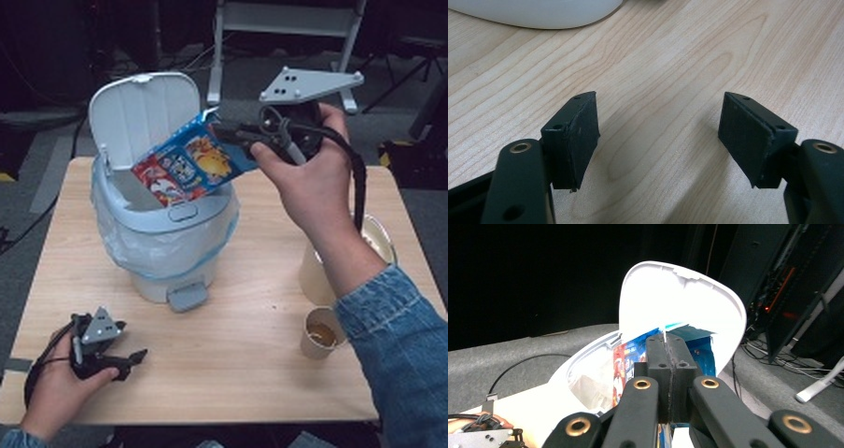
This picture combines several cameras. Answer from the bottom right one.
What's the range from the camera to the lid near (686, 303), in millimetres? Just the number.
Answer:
245
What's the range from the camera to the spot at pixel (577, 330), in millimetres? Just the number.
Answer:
1736
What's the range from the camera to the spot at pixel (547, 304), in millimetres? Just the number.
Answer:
1371
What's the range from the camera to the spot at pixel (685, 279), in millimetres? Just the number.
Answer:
233
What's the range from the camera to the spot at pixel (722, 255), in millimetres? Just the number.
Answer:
1510
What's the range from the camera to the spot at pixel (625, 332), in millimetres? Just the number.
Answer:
314
